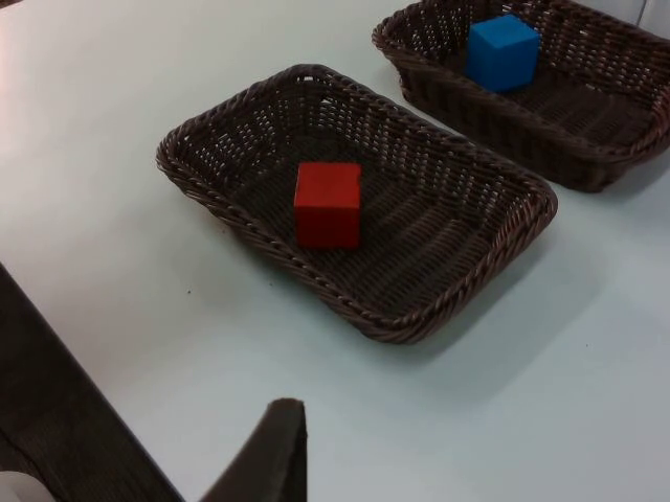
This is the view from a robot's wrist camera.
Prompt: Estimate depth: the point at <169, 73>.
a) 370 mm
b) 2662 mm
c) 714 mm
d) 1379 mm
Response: c)

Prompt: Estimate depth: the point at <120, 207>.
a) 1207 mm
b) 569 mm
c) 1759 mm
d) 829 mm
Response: b)

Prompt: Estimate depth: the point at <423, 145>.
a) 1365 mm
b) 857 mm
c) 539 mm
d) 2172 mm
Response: c)

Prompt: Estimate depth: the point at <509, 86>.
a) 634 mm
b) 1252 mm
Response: a)

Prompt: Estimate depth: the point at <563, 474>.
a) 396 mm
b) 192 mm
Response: a)

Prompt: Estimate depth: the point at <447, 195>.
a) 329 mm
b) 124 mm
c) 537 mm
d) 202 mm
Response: c)

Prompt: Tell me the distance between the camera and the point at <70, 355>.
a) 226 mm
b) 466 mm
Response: b)

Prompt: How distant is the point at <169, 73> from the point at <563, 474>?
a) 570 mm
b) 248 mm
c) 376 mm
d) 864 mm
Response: a)

